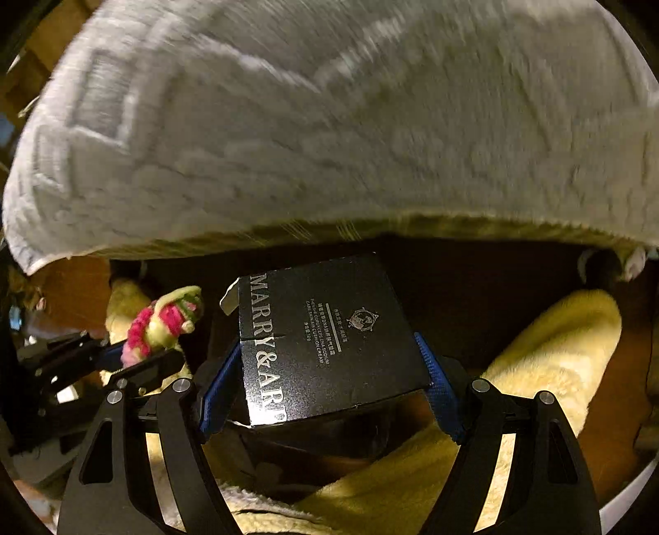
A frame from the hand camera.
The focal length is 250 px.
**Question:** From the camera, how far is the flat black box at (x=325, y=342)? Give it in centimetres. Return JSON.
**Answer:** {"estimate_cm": 9.7}

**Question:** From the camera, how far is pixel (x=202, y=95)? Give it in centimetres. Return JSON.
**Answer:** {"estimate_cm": 6.3}

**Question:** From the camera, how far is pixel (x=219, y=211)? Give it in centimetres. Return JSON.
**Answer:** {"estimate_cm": 12.7}

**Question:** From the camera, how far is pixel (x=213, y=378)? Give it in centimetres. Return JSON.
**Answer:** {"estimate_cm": 8.0}

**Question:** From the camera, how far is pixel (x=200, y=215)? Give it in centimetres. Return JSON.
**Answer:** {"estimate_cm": 13.0}

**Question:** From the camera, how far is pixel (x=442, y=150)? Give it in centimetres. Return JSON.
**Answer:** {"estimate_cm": 7.9}

